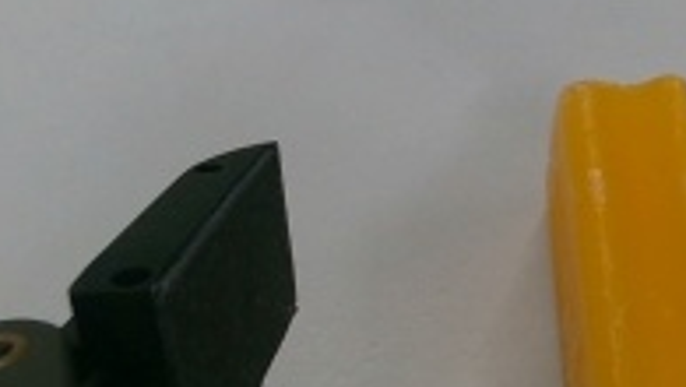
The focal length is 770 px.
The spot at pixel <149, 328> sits 8cm from the camera.
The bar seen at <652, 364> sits 14cm from the camera.
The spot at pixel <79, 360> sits 8cm from the camera.
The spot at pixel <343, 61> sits 26cm from the camera.
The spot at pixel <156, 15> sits 28cm from the camera.
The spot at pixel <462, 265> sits 22cm from the camera.
